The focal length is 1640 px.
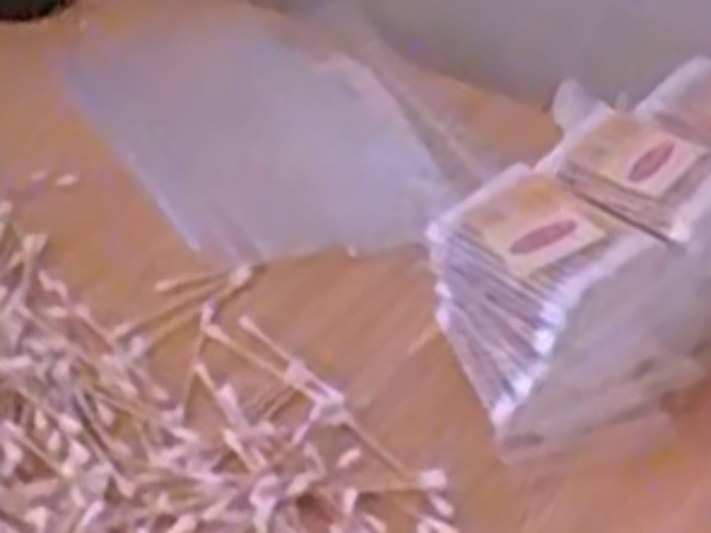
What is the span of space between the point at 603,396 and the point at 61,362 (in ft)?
0.68

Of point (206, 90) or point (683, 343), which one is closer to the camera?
point (683, 343)

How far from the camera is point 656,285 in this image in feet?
1.94

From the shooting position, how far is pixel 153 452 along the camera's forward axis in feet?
1.97

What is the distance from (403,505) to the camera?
58.0 cm

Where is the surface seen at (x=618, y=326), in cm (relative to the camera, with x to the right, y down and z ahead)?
(9.2, 2.1, 58.7)

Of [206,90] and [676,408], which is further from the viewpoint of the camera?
[206,90]

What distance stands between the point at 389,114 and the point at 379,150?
0.02m

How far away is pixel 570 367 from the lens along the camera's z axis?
588mm

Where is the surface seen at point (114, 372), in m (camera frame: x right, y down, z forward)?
(-0.092, 0.041, 0.627)

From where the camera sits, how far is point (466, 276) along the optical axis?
60.3cm

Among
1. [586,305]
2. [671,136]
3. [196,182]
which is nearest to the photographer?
[586,305]

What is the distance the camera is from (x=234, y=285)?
669 mm

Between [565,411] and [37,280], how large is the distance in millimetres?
226

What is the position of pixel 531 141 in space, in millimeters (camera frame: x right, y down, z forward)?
(77, -55, 728)

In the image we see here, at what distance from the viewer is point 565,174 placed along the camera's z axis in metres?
0.62

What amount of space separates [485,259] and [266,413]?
100 millimetres

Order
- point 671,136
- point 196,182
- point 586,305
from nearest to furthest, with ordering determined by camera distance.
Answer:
1. point 586,305
2. point 671,136
3. point 196,182

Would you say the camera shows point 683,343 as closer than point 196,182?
Yes

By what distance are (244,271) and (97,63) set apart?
0.575 ft

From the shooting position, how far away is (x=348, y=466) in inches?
23.18

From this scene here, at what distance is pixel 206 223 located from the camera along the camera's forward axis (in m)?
0.70

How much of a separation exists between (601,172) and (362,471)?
0.14 meters
